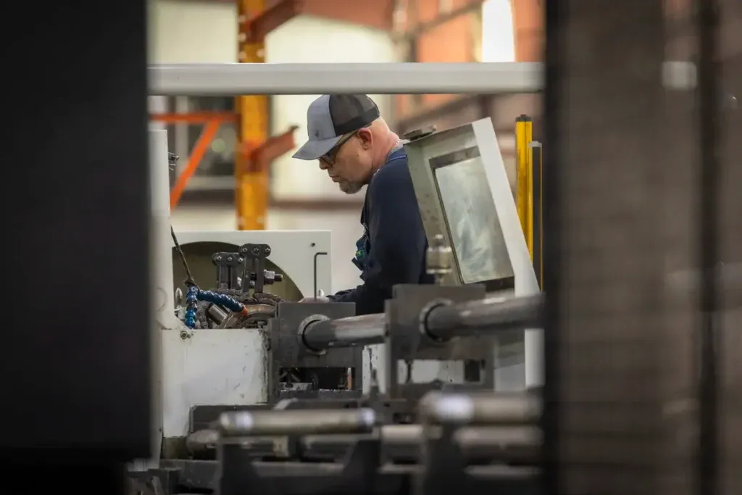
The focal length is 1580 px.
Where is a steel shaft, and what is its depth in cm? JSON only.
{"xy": [296, 422], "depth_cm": 293.2}
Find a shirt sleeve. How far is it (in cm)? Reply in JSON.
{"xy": [389, 240], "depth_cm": 472.9}
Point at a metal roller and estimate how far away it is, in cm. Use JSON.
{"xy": [430, 323], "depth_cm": 330.7}
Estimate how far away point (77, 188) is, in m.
2.482
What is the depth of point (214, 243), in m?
6.078
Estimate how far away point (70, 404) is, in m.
2.474
